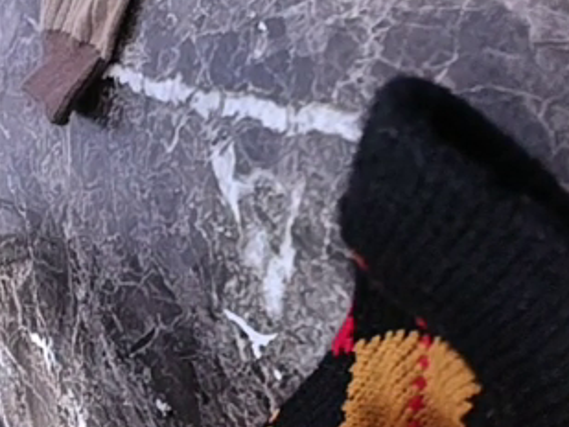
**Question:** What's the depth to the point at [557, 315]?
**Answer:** 74 mm

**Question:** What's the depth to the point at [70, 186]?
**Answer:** 219 mm

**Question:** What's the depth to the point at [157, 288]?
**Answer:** 166 mm

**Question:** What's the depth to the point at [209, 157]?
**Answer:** 150 mm

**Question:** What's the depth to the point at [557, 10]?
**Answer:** 84 mm

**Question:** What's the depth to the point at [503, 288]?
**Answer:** 79 mm

